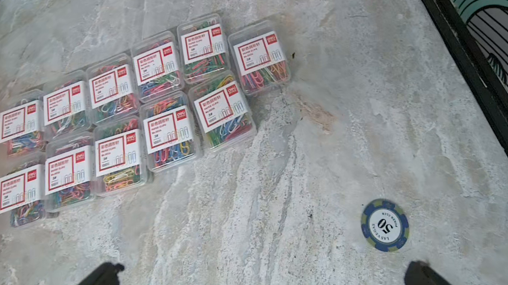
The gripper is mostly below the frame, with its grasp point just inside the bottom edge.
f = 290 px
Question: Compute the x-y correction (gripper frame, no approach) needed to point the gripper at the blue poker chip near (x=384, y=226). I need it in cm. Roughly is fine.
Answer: Right: 11 centimetres and down: 11 centimetres

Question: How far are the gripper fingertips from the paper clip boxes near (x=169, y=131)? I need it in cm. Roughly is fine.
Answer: Approximately 22 centimetres

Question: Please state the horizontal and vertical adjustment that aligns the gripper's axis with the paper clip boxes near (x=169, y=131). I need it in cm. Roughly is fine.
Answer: Left: 9 centimetres and down: 5 centimetres

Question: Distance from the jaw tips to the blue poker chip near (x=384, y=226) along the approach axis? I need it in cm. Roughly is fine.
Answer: Approximately 13 centimetres

